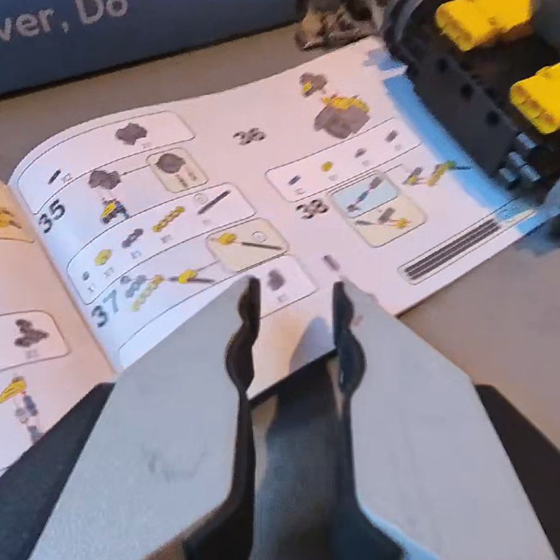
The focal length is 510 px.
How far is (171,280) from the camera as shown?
0.556ft

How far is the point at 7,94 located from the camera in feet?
0.759

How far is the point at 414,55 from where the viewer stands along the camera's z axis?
0.223 m

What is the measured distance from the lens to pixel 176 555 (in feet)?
0.207

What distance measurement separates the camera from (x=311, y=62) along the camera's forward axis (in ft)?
0.821

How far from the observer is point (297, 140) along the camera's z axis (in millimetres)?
221

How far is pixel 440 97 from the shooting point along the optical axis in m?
0.215

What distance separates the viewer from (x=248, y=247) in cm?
18.2
